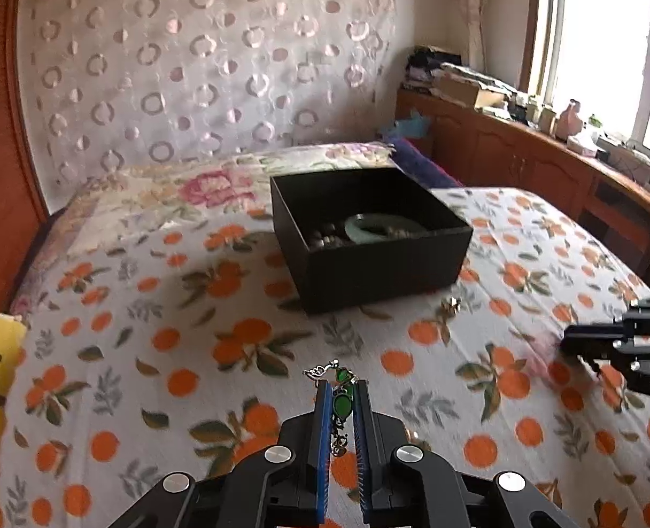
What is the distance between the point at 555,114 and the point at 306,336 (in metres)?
1.809

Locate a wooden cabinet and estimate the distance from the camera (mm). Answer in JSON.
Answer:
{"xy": [531, 159], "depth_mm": 1256}

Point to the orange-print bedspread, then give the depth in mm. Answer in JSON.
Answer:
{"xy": [183, 319], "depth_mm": 224}

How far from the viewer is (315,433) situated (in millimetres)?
83

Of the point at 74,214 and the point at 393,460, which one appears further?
the point at 74,214

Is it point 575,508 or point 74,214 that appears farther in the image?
point 74,214

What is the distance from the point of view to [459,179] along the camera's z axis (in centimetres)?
174.6

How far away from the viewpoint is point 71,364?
7.23 inches

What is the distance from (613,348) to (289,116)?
83.92 inches

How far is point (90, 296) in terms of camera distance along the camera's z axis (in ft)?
0.796

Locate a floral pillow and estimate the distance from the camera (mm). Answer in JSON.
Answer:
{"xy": [215, 186], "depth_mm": 1081}

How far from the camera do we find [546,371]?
18.7 cm

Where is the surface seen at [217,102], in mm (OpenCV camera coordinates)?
(-654, -1002, 1766)

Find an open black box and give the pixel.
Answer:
(370,237)

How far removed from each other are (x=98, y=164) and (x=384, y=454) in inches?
88.38

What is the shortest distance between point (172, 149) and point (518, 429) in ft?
7.035

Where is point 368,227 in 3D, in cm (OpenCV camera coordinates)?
(3.9, -3.4, 29.7)

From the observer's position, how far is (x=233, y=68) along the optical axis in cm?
167.6

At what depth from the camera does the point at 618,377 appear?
6.91 inches

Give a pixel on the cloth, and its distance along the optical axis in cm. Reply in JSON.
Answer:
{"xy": [450, 307], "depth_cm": 23.4}

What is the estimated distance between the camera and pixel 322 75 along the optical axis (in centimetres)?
186.6

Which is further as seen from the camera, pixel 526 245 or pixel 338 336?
pixel 526 245
